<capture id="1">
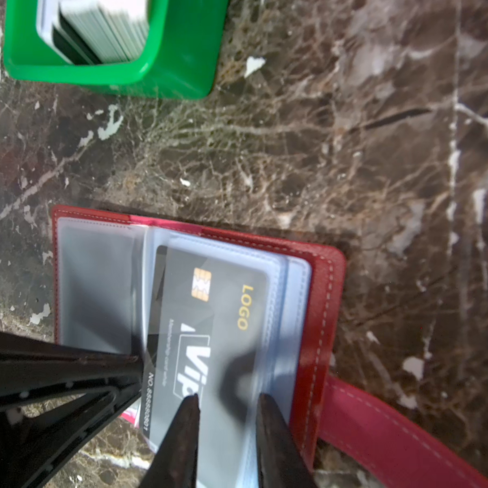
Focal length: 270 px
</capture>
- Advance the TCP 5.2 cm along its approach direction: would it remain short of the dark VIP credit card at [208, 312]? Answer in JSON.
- {"result": false}
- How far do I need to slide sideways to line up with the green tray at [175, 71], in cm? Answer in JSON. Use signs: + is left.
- {"left_cm": 1.6}
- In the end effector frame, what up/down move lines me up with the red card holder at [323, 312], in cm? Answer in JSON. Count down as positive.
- {"down_cm": -3.0}
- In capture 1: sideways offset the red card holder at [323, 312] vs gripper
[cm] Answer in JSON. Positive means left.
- {"left_cm": -3.4}
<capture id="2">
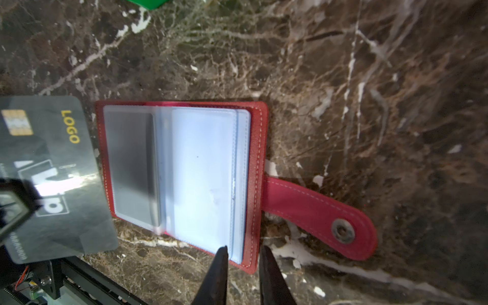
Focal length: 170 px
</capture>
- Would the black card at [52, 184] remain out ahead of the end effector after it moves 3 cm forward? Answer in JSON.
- {"result": false}
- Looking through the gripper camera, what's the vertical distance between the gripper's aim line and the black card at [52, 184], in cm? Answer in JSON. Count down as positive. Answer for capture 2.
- {"down_cm": -3.5}
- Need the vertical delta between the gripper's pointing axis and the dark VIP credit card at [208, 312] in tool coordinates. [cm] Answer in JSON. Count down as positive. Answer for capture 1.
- {"down_cm": -2.1}
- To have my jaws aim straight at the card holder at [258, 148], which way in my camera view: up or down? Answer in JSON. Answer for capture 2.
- {"result": "up"}
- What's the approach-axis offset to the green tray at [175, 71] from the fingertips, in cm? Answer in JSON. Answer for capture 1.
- {"result_cm": 4.9}
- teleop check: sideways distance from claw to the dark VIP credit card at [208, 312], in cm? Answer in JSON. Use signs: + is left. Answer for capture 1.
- {"left_cm": 0.5}
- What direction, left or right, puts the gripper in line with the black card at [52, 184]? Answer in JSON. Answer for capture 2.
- {"result": "left"}
